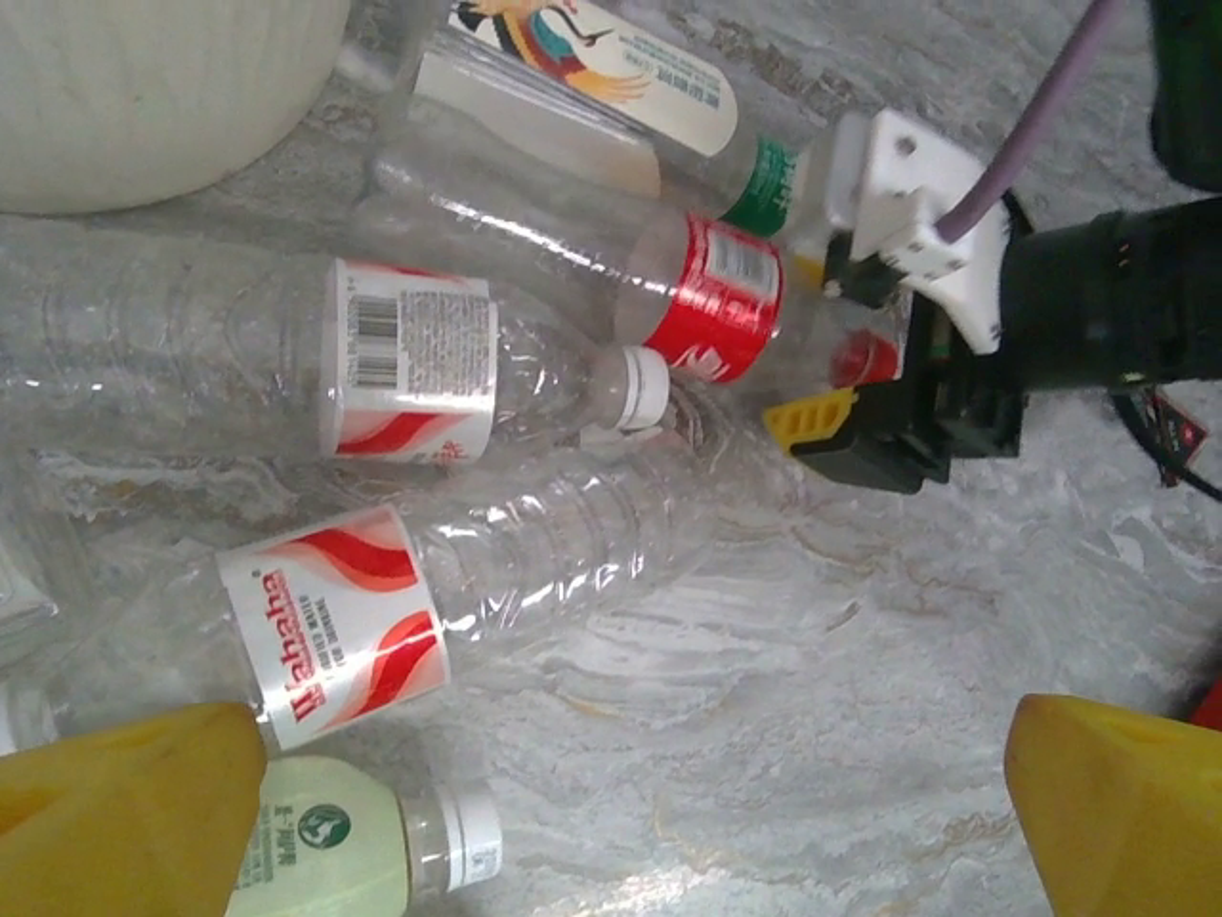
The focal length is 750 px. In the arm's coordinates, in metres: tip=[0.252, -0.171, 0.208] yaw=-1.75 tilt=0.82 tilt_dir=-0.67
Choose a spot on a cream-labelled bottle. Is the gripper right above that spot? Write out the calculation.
Cream-labelled bottle: at (340, 849)
Where the gripper would land: (415, 695)
Offset right in the image ≈ -0.017 m
Offset up in the image ≈ -0.039 m
Image right, in the arm's axes = (cos(yaw), sin(yaw)) = (cos(-1.75), sin(-1.75)) = (-0.178, -0.984)
Image up, in the arm's axes = (-sin(yaw), cos(yaw)) = (0.984, -0.178)
Move = offset right * image right + offset up * image up = -0.017 * (-0.178, -0.984) + (-0.039) * (0.984, -0.178) = (-0.035, 0.024) m
New position = tip + move = (0.252, -0.171) + (-0.035, 0.024) = (0.217, -0.147) m
Distance to move = sqrt((-0.035)^2 + 0.024^2) = 0.042 m
Lined up (within 0.02 m)? 0.042 >= 0.02, so no
